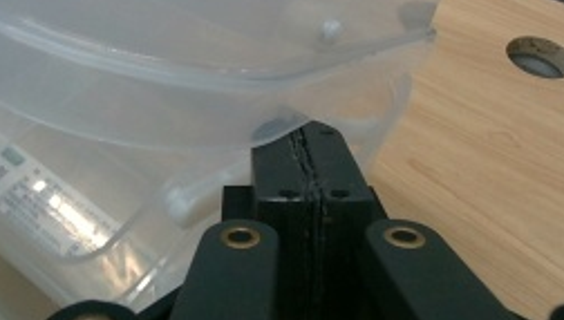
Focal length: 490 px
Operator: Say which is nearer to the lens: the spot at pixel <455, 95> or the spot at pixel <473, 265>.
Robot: spot at pixel <473, 265>
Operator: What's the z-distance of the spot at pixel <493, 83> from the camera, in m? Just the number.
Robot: 0.363
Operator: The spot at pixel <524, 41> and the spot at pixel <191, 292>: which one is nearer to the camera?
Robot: spot at pixel <191, 292>
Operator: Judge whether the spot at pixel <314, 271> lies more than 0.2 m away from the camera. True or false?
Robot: false
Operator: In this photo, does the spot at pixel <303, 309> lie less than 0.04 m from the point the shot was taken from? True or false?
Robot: false
